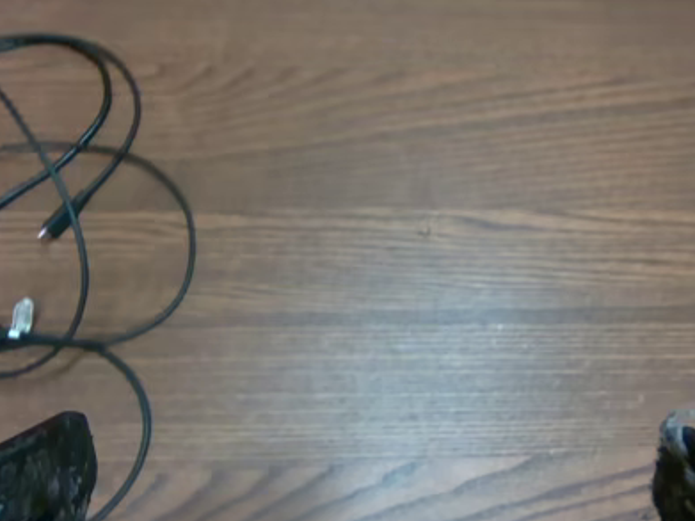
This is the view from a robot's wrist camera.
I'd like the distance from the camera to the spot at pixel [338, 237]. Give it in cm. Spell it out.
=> thirty-nine centimetres
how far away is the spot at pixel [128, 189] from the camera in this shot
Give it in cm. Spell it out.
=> thirty-nine centimetres
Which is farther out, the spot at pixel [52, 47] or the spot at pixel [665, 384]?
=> the spot at pixel [52, 47]
